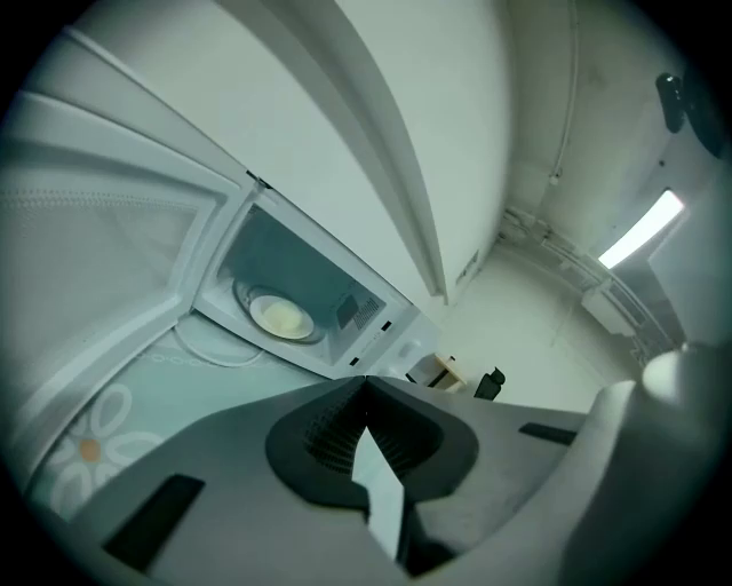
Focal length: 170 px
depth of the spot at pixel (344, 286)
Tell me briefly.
The z-distance from the camera to the spot at pixel (344, 286) is 54.3 cm.
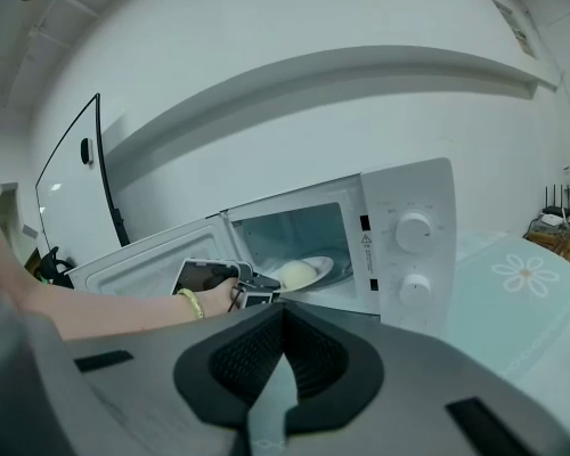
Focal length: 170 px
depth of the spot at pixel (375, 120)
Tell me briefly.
The z-distance from the camera to the spot at pixel (375, 120) is 62.1 cm.
